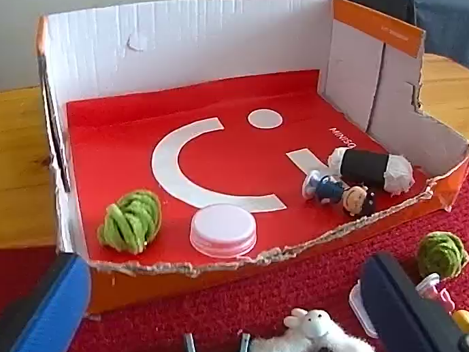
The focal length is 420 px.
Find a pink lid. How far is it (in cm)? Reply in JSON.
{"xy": [224, 230], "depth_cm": 23.9}
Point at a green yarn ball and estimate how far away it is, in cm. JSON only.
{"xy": [130, 221], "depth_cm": 22.4}
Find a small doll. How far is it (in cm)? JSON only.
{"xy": [350, 198], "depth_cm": 26.2}
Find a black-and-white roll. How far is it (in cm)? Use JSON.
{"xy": [370, 169], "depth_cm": 29.0}
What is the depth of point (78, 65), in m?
0.34
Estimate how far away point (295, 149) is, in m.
0.35
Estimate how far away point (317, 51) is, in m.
0.41
